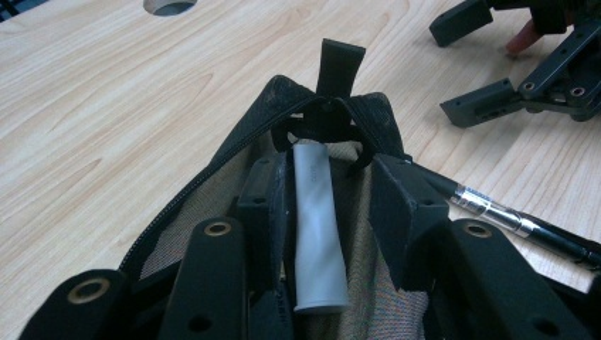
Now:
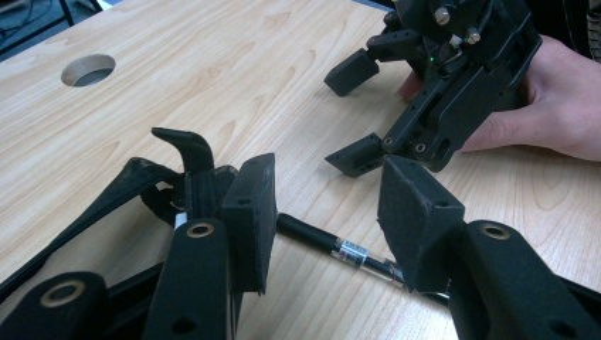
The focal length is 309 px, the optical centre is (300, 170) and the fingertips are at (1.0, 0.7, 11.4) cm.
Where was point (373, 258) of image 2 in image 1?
[496, 207]
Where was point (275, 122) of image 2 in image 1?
[375, 67]
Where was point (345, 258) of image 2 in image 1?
[466, 205]
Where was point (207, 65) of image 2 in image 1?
[296, 4]
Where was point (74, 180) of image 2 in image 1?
[172, 108]
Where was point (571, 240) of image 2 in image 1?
out of view
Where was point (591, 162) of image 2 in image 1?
out of view
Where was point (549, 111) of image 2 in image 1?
out of view
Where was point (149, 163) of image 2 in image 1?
[293, 84]
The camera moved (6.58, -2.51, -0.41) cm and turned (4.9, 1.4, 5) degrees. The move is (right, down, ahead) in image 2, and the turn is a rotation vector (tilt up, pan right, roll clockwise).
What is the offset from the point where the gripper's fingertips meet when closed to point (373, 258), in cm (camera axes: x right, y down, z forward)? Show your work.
In image 1: (496, 207)
Lens distortion: small
Corrected for the turn = (496, 207) rotated by (-4.9, -1.4, -5) degrees = (491, 216)
Disparity in x = 491 − 373 = 118 px
Pixels from centre = 491 − 300 = 191 px
Depth = (focal length × move right − pixels from centre × move ahead) ÷ disparity = (309 × 6.58 − 191 × (-0.41)) ÷ 118 = (2033.22 − (-78.31)) ÷ 118 = 2111.53 ÷ 118 = 17.9 cm
Right of the camera = (x − centre x) × depth ÷ focal length = (373 − 300) × 17.9 ÷ 309 = 4.2 cm
Down from the camera = (y − centre y) × depth ÷ focal length = (258 − 170) × 17.9 ÷ 309 = 5.1 cm
Offset = (right, down, depth) − fingertips = (4.2, 5.1, 17.9) − (1.0, 0.7, 11.4) = (3.2, 4.4, 6.5) cm
Is that point where the fingertips would close? no
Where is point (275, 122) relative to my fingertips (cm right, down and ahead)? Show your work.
In image 1: (375, 67)
Lens distortion: small
Corrected for the turn = (375, 67) rotated by (-4.9, -1.4, -5) degrees = (357, 90)
Disparity in x = 357 − 275 = 82 px
Pixels from centre = 357 − 300 = 57 px
Depth = (focal length × move right − pixels from centre × move ahead) ÷ disparity = (309 × 6.58 − 57 × (-0.41)) ÷ 82 = (2033.22 − (-23.37)) ÷ 82 = 2056.59 ÷ 82 = 25.1 cm
Right of the camera = (x − centre x) × depth ÷ focal length = (275 − 300) × 25.1 ÷ 309 = -2.0 cm
Down from the camera = (y − centre y) × depth ÷ focal length = (122 − 170) × 25.1 ÷ 309 = -3.9 cm
Offset = (right, down, depth) − fingertips = (-2.0, -3.9, 25.1) − (1.0, 0.7, 11.4) = (-3.0, -4.6, 13.7) cm
Is that point where the fingertips would close? no
